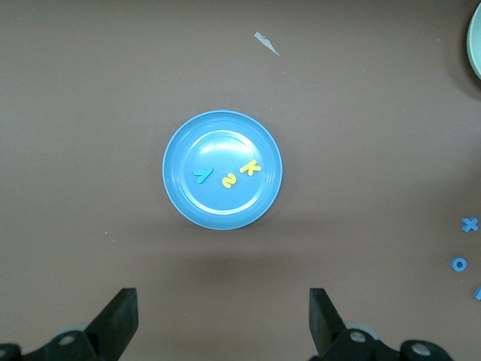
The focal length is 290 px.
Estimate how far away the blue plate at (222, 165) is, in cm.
47.6
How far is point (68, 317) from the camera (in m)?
0.52
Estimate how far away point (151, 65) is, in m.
0.49
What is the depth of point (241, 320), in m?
0.52
